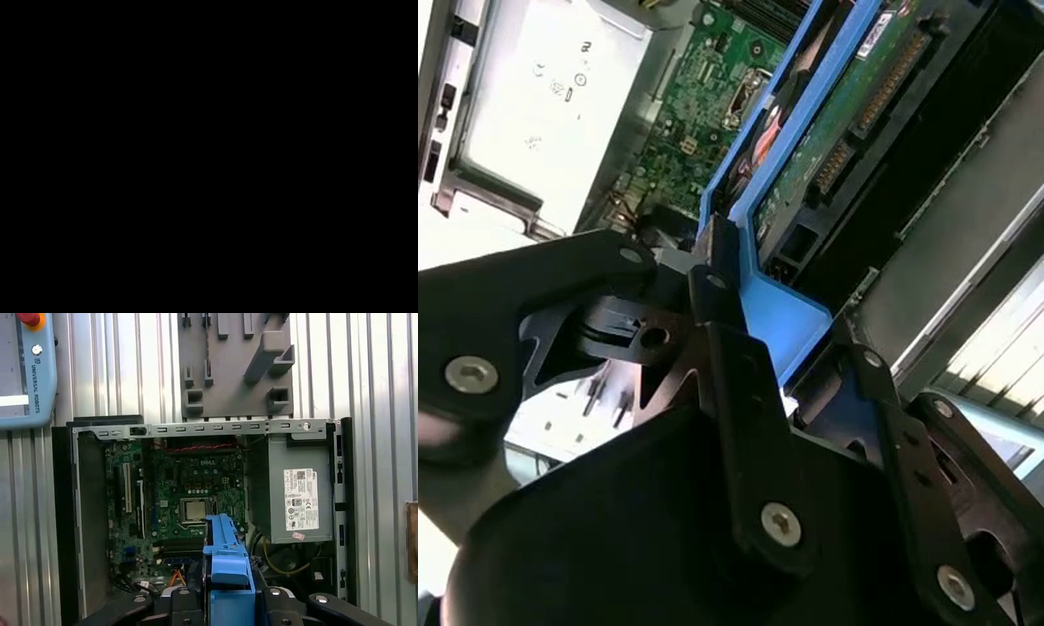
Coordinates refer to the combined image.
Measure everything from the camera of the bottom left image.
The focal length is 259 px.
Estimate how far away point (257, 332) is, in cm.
46.9
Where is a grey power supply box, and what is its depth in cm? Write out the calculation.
Location: (301, 496)
Opposite edges: (288, 443), (293, 542)
Span in pixels = √((293 - 288)² + (542 - 443)²) = 99 px
Real span ≈ 12.5 cm
Depth = focal length × real span / span in pixels = 259 × 12.5 / 99 = 32.7 cm
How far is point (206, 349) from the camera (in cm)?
46.7
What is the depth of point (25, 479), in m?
0.46
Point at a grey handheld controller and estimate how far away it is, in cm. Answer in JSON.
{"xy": [26, 372], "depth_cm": 42.5}
